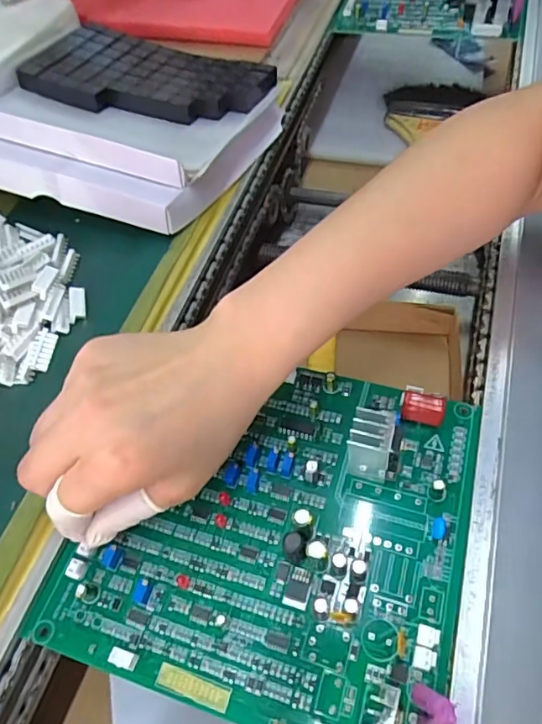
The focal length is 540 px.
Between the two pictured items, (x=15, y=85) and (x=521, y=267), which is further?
(x=15, y=85)

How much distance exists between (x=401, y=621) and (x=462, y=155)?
226mm

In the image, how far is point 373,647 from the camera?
0.772 ft

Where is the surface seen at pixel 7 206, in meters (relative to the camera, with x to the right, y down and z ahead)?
(-0.206, -0.122, 0.421)

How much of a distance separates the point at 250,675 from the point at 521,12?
0.61 m

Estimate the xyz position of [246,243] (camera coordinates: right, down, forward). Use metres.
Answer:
(-0.020, -0.097, 0.438)

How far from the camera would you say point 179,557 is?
0.27 metres

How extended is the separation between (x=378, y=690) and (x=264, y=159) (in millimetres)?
380

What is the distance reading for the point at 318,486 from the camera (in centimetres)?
27.9

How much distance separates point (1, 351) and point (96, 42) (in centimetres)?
32.1

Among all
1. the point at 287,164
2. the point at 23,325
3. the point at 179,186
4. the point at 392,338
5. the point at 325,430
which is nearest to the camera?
the point at 325,430

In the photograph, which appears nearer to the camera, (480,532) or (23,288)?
(480,532)

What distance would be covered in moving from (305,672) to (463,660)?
0.07 meters

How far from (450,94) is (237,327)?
506mm

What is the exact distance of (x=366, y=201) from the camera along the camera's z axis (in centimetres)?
27.2

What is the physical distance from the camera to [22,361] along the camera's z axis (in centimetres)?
33.1

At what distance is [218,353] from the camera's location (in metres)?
0.24

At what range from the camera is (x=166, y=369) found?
0.24m

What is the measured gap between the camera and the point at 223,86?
44.0cm

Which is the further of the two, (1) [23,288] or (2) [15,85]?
(2) [15,85]

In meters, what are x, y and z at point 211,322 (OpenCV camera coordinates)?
(-0.028, -0.019, 0.256)

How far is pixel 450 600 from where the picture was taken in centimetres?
24.0

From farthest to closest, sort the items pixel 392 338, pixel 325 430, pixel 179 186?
pixel 392 338 → pixel 179 186 → pixel 325 430
